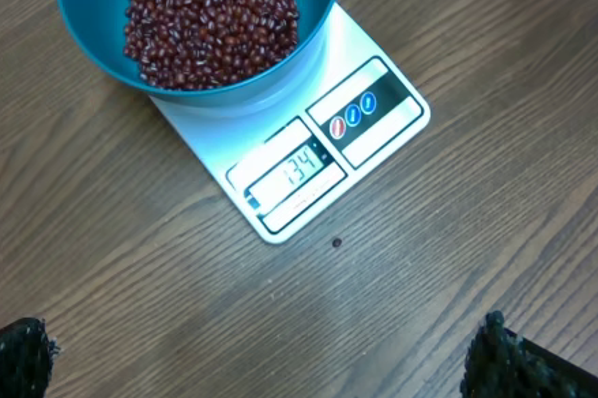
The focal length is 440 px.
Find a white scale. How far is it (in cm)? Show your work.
Pixel: (301, 139)
Edges: (212, 174), (375, 44)
Size in the image = √((375 − 212)² + (174 − 44)²) = 208 px
Physical size ≈ 15.0 cm
Distance = focal length × physical size ÷ size in the image = 440 × 15.0 ÷ 208 = 31.7 cm
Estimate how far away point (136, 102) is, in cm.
34.5
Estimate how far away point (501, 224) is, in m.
0.310
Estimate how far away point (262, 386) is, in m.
0.297
